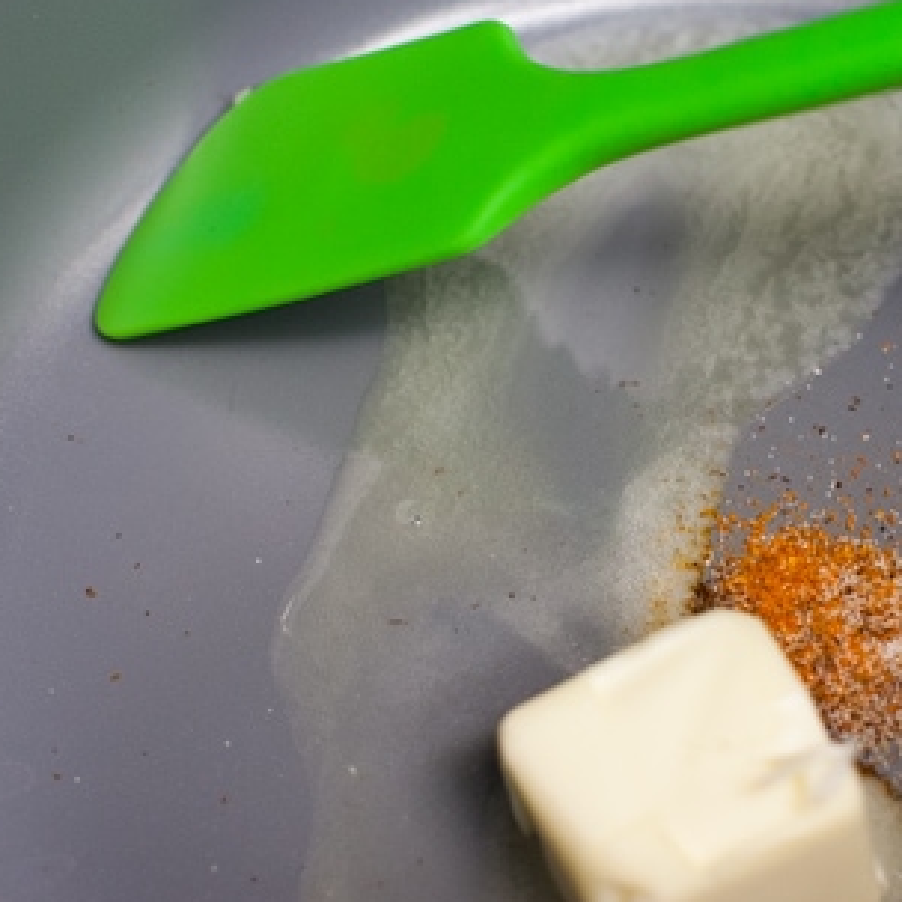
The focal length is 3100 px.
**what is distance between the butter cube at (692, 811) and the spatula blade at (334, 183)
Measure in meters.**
approx. 0.122 m

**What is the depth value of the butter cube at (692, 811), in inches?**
approx. 14.2 in

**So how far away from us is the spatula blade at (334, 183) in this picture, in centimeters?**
approx. 43.6 cm

